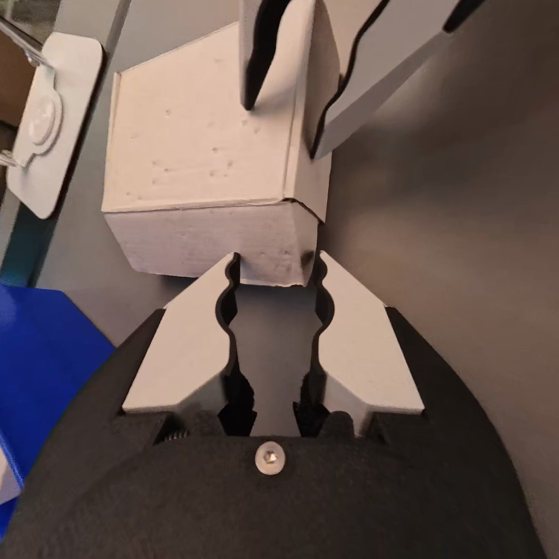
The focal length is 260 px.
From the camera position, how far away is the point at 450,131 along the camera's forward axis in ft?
0.460

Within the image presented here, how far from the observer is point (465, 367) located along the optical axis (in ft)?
0.433

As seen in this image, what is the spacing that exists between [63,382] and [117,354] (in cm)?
16.3

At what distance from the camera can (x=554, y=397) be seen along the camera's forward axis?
117mm

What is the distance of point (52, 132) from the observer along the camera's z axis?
1.075ft

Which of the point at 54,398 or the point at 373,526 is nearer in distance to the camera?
the point at 373,526

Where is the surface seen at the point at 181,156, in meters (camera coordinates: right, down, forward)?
(-0.057, -0.072, 0.151)

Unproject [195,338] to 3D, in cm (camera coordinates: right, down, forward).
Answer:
(-2.7, 1.8, 8.1)

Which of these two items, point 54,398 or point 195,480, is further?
point 54,398

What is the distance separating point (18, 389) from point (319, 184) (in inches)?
8.86

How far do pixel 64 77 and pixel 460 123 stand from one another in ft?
1.480

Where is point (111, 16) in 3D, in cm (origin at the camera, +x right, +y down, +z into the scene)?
(-19.4, -30.3, 29.5)

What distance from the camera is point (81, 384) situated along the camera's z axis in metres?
0.194

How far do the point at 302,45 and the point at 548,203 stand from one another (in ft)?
0.449

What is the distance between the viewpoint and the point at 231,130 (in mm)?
137

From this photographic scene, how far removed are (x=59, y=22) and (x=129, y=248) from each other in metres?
0.419

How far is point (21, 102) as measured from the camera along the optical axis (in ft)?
6.052

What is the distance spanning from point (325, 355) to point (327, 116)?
9.6cm

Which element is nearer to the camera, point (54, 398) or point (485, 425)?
point (485, 425)

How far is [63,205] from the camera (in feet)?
1.049

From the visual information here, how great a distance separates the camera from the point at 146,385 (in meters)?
0.068
